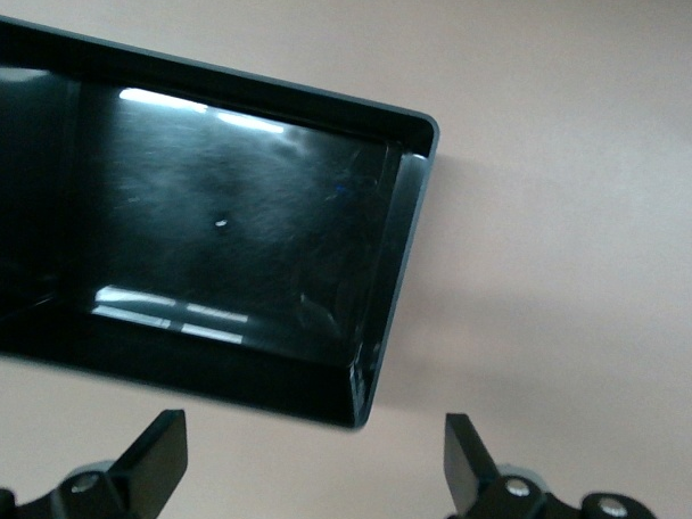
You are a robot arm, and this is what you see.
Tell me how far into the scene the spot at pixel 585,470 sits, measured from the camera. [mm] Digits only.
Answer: 447
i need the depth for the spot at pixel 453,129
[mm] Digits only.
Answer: 392
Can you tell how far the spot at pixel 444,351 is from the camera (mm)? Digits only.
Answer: 427
